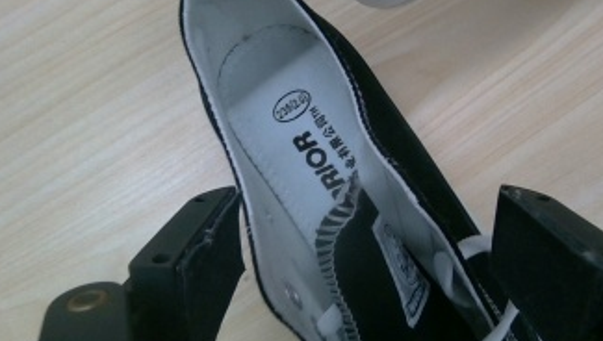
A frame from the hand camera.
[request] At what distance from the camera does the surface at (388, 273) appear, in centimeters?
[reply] 17.7cm
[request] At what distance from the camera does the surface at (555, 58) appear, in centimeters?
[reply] 19.7cm
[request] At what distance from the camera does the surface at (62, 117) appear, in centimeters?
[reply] 19.9cm
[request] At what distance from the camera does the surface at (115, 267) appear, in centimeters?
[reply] 19.3cm
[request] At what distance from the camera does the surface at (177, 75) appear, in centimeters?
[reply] 20.0cm
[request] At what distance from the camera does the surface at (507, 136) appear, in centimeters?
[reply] 19.5cm
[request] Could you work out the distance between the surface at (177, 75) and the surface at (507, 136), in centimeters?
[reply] 16.5cm
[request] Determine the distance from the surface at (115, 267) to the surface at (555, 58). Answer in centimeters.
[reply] 23.9cm
